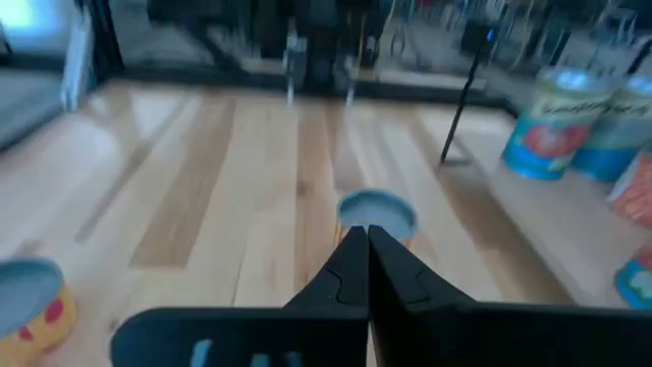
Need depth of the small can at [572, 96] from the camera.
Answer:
31.5cm
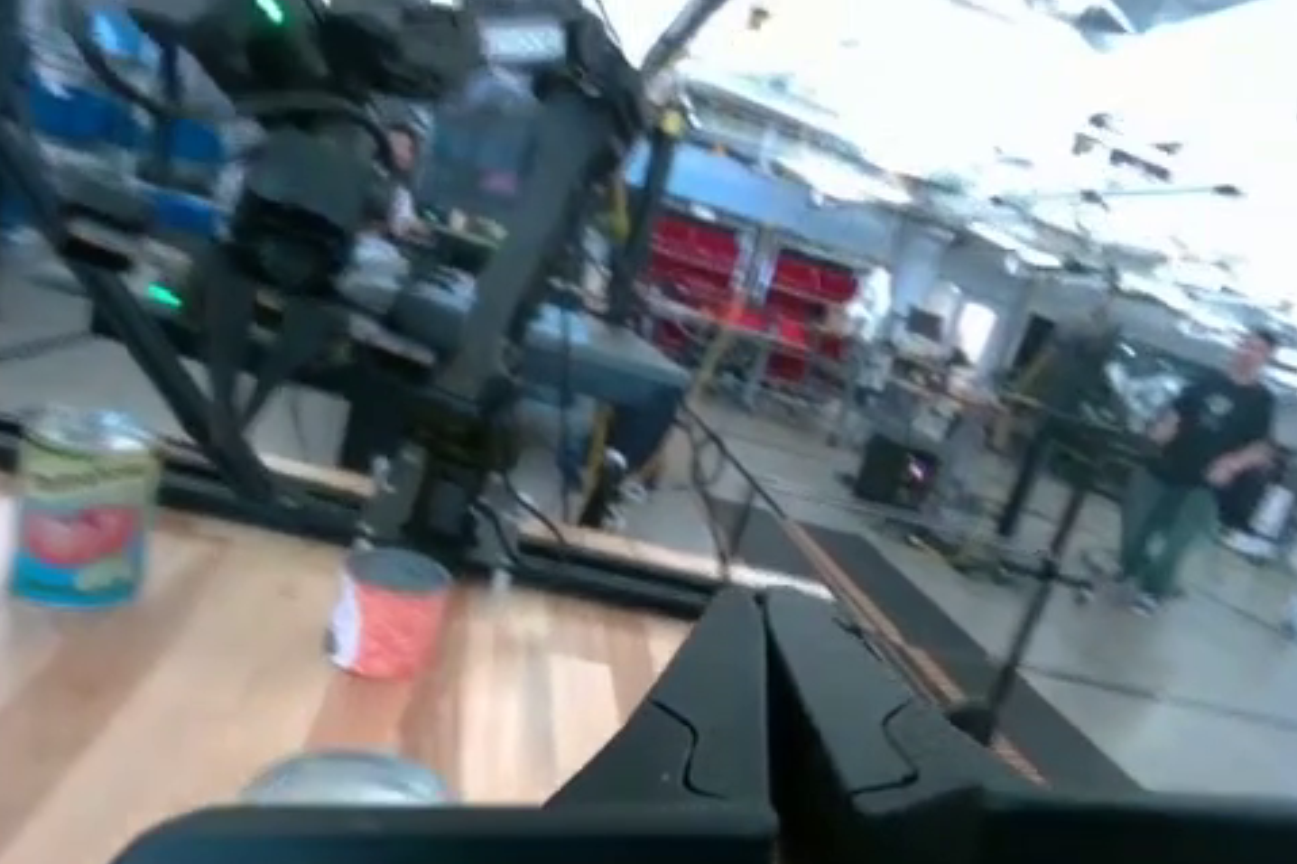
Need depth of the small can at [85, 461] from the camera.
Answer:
47.6cm
